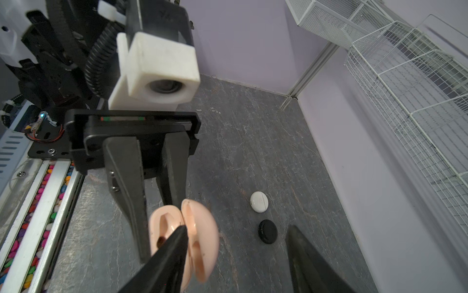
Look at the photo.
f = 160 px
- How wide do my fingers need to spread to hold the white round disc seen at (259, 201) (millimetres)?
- 48 millimetres, roughly.
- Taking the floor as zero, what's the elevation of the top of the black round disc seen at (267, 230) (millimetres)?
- Its top is 18 millimetres up.
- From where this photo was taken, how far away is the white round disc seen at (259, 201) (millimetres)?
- 420 millimetres, roughly.
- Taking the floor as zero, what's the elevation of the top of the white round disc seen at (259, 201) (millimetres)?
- It reaches 21 millimetres.
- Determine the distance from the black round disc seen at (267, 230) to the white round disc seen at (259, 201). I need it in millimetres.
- Best guess: 65 millimetres.
